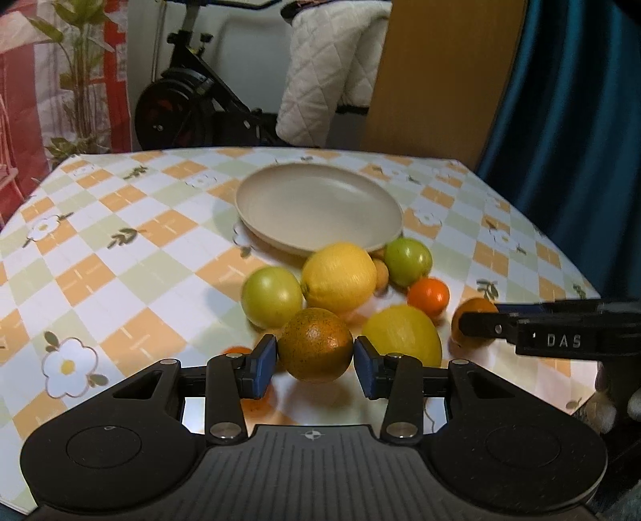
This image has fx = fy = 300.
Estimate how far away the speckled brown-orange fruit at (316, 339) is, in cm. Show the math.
Physical span: about 3.8 cm
Opposite edges: (315, 380), (317, 307)
Span in pixels = sqrt((317 - 315)^2 + (380 - 307)^2) = 73 px
Distance = focal length * physical span / span in pixels = 300 * 3.8 / 73 = 15.6 cm
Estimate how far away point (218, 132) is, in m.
1.161
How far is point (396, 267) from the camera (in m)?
0.273
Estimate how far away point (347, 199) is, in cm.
38.9
